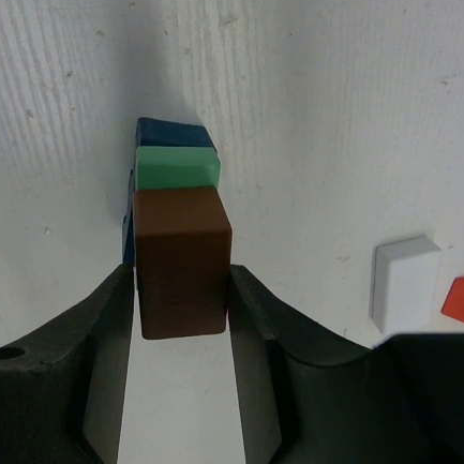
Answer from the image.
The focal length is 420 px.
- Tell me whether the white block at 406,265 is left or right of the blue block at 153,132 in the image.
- Right.
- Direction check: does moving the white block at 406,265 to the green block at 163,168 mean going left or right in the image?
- Left.
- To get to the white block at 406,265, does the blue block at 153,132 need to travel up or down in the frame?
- Down.
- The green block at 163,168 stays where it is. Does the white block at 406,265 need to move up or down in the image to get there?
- Up.
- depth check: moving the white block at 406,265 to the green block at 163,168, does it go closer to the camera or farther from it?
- Closer.
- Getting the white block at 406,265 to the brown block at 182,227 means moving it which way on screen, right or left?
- Left.
